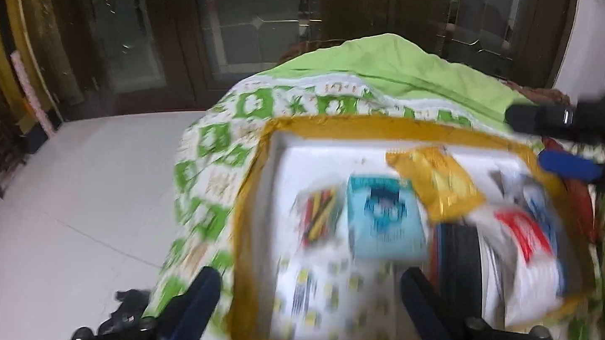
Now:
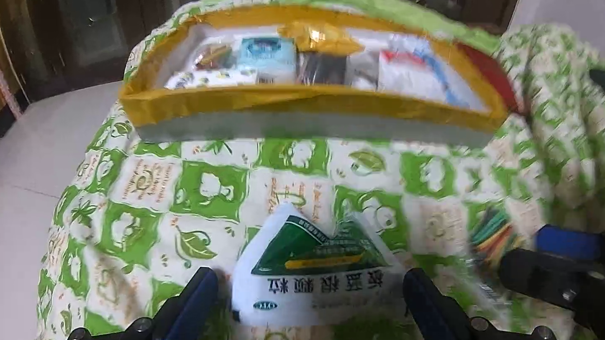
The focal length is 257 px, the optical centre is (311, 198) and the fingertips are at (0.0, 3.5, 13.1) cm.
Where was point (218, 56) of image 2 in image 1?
[327, 216]
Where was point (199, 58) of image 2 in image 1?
[302, 216]
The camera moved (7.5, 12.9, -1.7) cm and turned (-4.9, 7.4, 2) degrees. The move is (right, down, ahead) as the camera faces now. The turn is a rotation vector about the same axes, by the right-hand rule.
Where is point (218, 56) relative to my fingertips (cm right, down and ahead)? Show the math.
In image 1: (327, 216)
Lens distortion: too large to triangulate
Depth by eye ≈ 20.0 cm
Right of the camera ≈ -8.6 cm
Down from the camera ≈ -13.1 cm
From the fingertips = (right, down, depth) − fingertips = (-8.6, -13.1, 20.0) − (0.0, 3.5, 13.1) = (-8.6, -16.6, 6.9) cm
Would closing now pinch that exact spot? no
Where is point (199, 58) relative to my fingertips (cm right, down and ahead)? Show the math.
In image 1: (302, 216)
Lens distortion: too large to triangulate
Depth by eye ≈ 19.6 cm
Right of the camera ≈ -10.3 cm
Down from the camera ≈ -13.0 cm
From the fingertips = (right, down, depth) − fingertips = (-10.3, -13.0, 19.6) − (0.0, 3.5, 13.1) = (-10.3, -16.5, 6.5) cm
Would closing now pinch that exact spot? no
